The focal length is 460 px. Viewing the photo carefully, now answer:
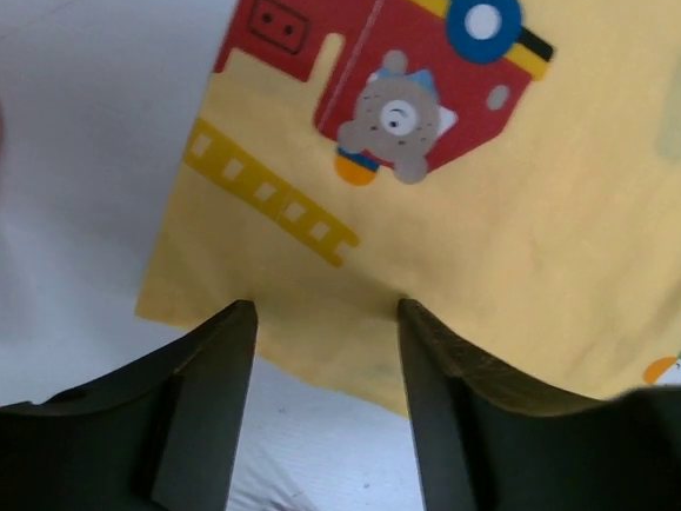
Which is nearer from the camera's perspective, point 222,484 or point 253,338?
point 222,484

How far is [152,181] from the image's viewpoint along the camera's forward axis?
0.134m

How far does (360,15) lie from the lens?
11.5 cm

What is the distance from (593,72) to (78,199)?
149 millimetres

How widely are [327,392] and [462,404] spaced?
9.8cm

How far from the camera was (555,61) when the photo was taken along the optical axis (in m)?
0.118

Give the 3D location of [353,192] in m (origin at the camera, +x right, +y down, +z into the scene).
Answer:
(0.004, -0.018, 0.134)

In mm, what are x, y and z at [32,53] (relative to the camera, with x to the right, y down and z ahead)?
(-82, -54, 121)

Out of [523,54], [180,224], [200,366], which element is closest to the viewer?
[200,366]

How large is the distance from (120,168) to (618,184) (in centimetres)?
14.4

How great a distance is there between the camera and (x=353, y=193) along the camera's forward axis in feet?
0.440

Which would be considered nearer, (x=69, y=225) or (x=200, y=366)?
(x=200, y=366)

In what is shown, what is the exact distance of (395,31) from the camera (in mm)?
117

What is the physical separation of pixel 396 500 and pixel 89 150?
0.556 ft

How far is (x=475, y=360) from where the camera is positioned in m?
0.091

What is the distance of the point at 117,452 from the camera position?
0.202ft

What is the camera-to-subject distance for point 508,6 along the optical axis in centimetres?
11.4

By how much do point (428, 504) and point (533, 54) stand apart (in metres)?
0.113

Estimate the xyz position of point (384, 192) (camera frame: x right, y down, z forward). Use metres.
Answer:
(0.013, -0.018, 0.134)

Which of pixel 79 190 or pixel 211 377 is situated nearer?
pixel 211 377

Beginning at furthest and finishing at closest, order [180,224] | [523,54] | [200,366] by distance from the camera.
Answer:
[180,224] → [523,54] → [200,366]

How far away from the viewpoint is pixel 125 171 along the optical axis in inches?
5.25
